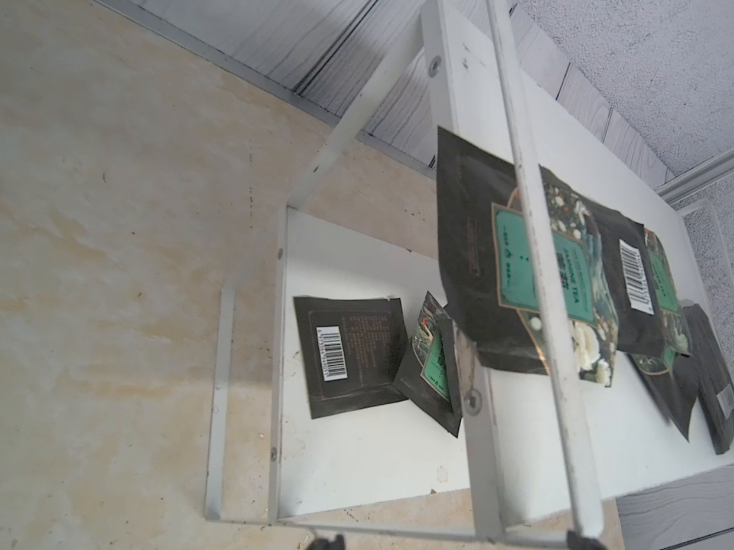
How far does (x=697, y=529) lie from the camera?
22.55 inches

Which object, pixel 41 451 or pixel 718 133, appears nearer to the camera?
pixel 41 451

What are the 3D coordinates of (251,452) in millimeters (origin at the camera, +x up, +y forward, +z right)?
(-160, 386, -105)

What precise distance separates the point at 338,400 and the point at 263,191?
0.987 ft

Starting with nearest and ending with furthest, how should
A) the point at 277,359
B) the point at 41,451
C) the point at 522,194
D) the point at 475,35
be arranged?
the point at 522,194, the point at 475,35, the point at 277,359, the point at 41,451

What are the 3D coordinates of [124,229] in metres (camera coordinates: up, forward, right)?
(0.033, 0.410, -0.209)

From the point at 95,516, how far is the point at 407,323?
26.7 cm

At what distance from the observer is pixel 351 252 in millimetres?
326

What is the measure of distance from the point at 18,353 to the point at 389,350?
27.0cm

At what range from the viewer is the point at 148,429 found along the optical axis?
0.357m

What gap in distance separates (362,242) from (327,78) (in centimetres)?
29.0

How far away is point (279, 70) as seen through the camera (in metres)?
0.535

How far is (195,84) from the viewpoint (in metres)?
0.507

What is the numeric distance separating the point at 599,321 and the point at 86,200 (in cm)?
42.4

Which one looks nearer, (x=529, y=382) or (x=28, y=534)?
(x=529, y=382)

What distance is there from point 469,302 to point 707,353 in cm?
21.9

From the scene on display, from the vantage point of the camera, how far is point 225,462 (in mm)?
373

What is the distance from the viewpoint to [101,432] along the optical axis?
343 mm

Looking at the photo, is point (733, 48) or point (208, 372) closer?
point (208, 372)

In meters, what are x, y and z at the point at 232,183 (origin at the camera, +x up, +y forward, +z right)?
(0.089, 0.484, -0.139)

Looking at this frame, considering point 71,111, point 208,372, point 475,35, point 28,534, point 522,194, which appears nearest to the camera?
point 522,194

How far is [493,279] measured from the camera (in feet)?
0.409

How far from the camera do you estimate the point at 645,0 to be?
463 millimetres
